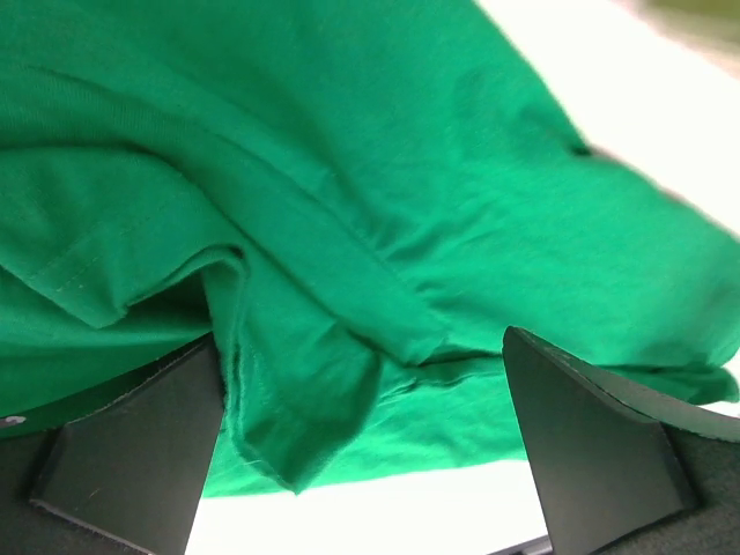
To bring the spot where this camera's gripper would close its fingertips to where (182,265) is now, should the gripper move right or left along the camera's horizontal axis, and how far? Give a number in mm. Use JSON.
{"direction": "left", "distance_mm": 53}

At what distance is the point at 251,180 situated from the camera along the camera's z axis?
0.145 meters

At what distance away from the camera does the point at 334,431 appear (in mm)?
186

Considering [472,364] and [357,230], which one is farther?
[472,364]

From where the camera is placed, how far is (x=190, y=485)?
0.376ft

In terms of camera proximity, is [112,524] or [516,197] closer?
[112,524]

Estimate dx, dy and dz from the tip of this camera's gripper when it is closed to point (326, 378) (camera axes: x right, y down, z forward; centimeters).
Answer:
(-1.5, 1.9, 3.7)

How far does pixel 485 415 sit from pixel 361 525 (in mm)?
122

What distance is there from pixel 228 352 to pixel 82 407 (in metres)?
0.057

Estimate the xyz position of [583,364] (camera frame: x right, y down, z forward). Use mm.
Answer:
(52, 17, 107)

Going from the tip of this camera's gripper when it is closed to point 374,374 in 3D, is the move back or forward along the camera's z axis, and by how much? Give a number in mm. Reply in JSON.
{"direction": "forward", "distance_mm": 47}

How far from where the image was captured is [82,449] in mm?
73

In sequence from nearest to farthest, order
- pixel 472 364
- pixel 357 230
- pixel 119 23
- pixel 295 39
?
pixel 119 23 → pixel 295 39 → pixel 357 230 → pixel 472 364

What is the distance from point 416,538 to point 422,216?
0.968 feet

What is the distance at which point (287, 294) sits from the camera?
0.543 ft

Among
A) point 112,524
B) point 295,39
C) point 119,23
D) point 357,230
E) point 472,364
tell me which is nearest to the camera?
point 112,524

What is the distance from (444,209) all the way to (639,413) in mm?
118

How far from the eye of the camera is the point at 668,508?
6.6 centimetres

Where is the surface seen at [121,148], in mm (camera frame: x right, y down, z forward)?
(-68, -40, 124)

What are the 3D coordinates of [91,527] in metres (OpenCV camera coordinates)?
(-0.046, 0.040, 0.076)

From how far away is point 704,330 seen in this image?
33.5 cm

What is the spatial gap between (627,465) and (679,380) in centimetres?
35.0

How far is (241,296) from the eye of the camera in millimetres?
148

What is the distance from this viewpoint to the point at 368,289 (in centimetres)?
18.5

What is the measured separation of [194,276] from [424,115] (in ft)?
0.313

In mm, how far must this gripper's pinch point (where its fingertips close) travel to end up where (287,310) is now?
34
